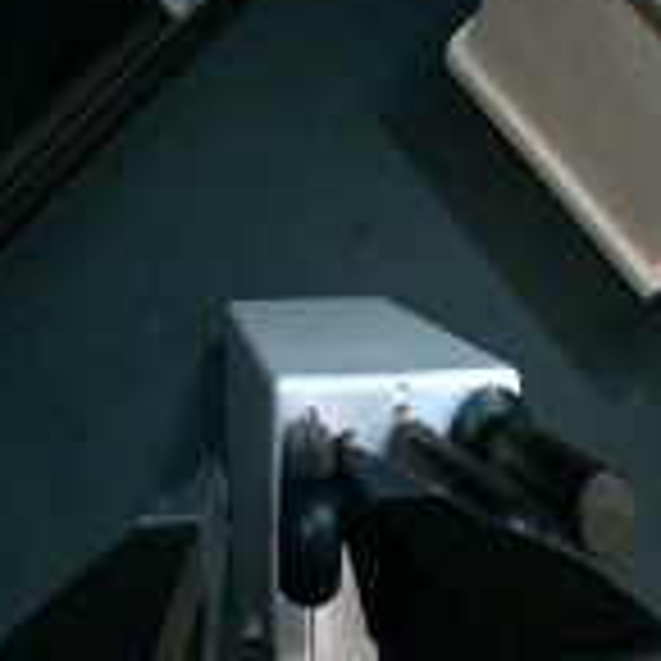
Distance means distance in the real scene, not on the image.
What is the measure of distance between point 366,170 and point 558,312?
0.102 m

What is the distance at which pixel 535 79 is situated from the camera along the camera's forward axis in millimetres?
342

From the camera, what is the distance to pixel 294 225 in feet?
1.104

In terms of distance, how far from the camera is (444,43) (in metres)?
0.380

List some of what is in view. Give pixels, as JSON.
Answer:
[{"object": "block", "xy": [362, 380]}]

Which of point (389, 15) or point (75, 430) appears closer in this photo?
point (75, 430)

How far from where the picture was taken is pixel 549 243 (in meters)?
0.352

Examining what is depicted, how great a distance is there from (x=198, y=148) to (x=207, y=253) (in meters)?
0.043

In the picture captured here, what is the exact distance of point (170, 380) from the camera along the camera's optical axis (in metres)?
0.307

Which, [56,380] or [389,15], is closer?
[56,380]

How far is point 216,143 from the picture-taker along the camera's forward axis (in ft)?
1.133

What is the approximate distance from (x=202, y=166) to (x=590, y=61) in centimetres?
17.4

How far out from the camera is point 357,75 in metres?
0.367

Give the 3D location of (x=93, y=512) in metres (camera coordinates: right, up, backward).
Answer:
(-0.098, -0.056, -0.286)

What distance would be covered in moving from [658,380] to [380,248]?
0.444ft

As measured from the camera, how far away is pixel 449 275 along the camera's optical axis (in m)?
0.339

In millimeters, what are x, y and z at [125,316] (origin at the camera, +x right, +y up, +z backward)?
(-91, 5, -313)
